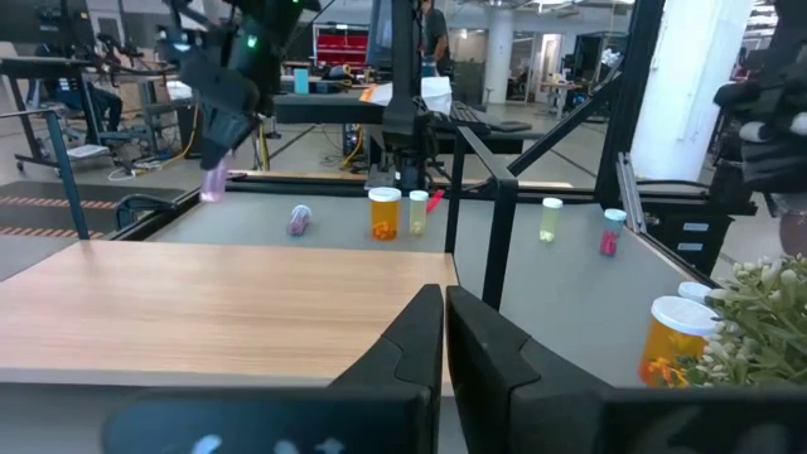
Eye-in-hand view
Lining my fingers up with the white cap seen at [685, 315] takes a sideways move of 20.1cm to the right.
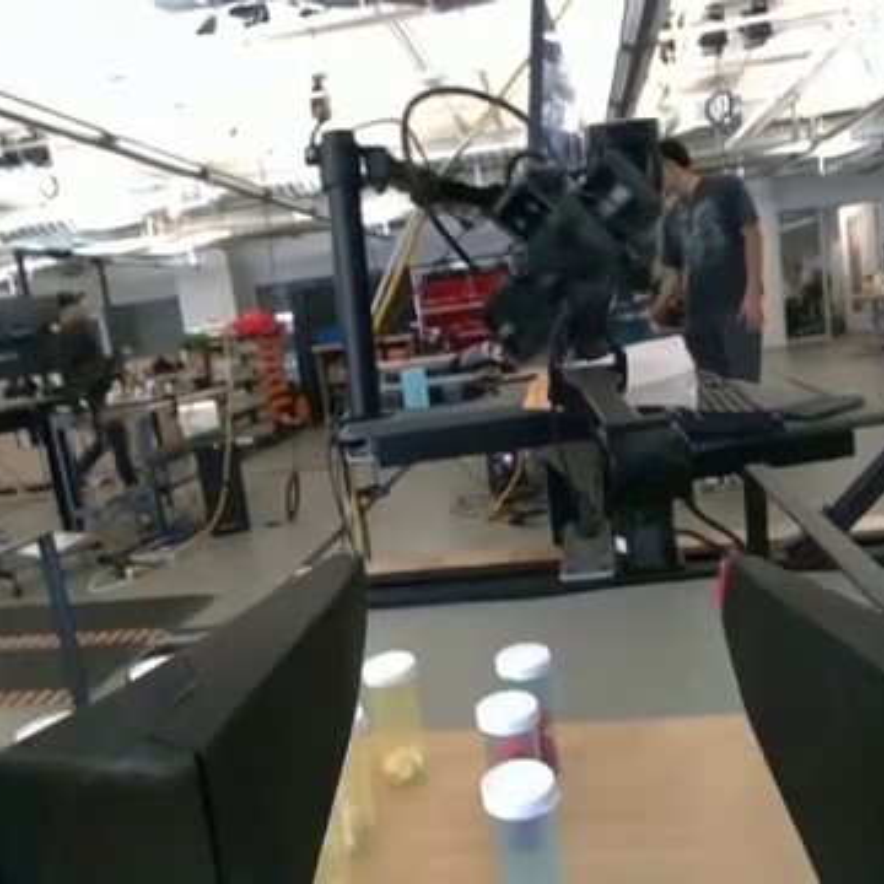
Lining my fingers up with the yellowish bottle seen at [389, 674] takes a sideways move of 5.1cm to the left.
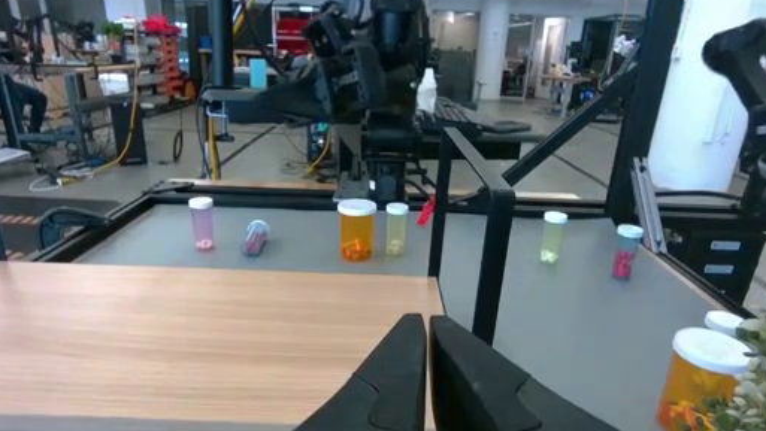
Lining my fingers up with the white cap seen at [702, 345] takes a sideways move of 19.8cm to the right.
